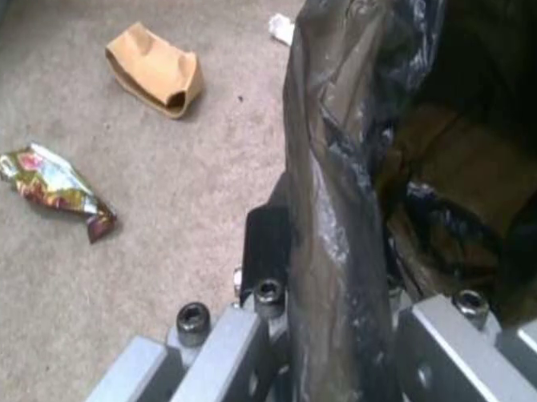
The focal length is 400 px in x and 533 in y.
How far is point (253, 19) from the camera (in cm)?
88.6
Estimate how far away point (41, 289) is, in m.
0.47
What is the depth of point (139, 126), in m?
0.66
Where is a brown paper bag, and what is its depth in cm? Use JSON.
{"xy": [155, 71], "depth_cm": 68.6}
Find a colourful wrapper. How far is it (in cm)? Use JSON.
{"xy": [38, 174], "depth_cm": 54.9}
